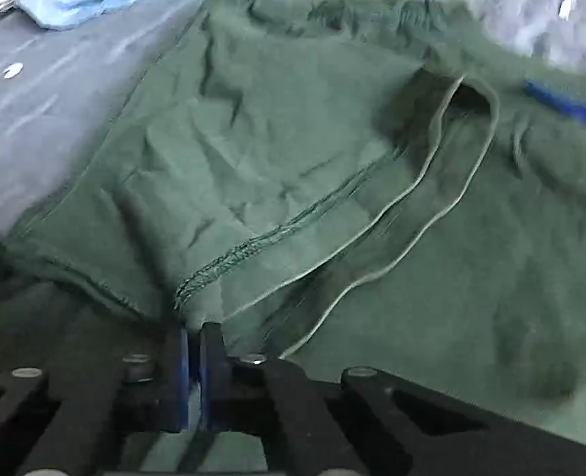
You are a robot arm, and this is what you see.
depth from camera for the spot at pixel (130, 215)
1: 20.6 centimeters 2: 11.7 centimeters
1: 20.6 centimeters
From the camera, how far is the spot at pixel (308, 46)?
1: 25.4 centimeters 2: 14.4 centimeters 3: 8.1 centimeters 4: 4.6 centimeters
1: 25.4 centimeters
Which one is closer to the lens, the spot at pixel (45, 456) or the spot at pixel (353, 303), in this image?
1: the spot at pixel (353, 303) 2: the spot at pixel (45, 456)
2: the spot at pixel (45, 456)
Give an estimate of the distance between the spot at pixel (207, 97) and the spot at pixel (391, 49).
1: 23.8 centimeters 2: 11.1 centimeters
2: 11.1 centimeters
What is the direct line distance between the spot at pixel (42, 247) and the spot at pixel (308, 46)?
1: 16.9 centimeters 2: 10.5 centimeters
1: 16.9 centimeters
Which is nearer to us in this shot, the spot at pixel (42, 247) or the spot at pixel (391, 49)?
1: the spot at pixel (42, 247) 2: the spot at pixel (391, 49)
1: the spot at pixel (42, 247)
